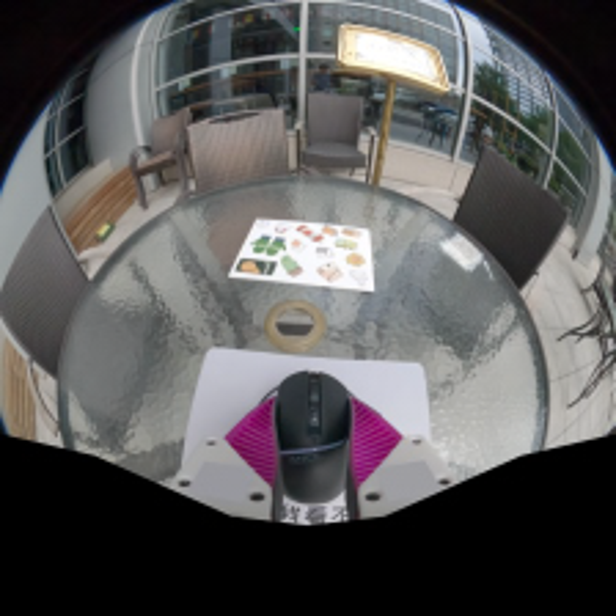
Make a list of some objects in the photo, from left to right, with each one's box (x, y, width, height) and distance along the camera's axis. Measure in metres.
- brown wicker chair: [129, 107, 63, 102], 1.862 m
- white mouse pad: [182, 346, 250, 119], 0.255 m
- brown wicker chair: [184, 110, 105, 82], 0.973 m
- white sticker sheet: [228, 220, 146, 72], 0.385 m
- beige tape roll: [264, 300, 63, 52], 0.286 m
- brown wicker chair: [297, 94, 80, 88], 1.738 m

